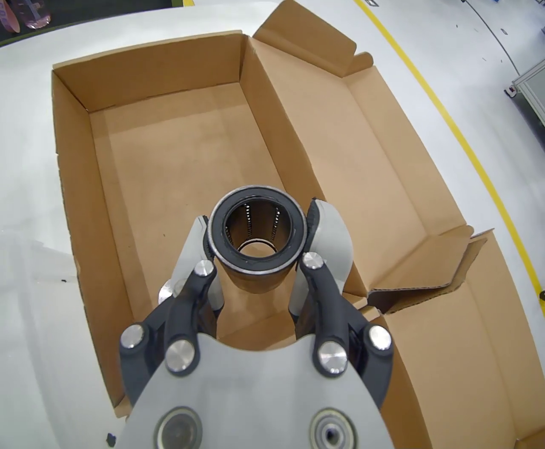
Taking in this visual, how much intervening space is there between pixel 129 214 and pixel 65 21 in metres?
0.742

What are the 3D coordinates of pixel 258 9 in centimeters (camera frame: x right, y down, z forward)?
(-0.9, -36.8, 33.7)

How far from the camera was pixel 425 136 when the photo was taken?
1.214 meters

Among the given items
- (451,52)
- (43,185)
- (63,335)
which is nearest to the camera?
(63,335)

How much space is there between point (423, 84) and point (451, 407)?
6.346 feet

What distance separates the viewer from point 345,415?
0.046 metres

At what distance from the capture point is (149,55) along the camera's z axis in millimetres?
213

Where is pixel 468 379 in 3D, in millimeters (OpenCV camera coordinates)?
(234, 185, 201)

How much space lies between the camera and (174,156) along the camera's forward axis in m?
0.247

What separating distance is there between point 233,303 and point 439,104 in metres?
1.944

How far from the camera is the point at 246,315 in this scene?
0.214 metres

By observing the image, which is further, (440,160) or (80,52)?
(440,160)

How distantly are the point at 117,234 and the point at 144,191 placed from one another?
0.178 ft

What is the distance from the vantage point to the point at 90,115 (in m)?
0.245

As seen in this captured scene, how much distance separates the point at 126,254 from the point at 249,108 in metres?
0.238

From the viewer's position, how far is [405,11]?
1675 mm

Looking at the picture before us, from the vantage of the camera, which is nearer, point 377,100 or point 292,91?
point 292,91

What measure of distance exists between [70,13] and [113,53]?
0.661 metres

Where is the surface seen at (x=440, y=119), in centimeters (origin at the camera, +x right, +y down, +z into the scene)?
(121.3, -66.8, 129.8)

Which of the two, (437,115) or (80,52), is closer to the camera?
(80,52)

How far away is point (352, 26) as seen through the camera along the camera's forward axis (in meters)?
1.399

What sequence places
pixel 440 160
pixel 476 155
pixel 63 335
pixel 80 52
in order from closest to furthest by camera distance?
pixel 63 335
pixel 80 52
pixel 440 160
pixel 476 155

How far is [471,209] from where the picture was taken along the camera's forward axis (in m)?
1.131
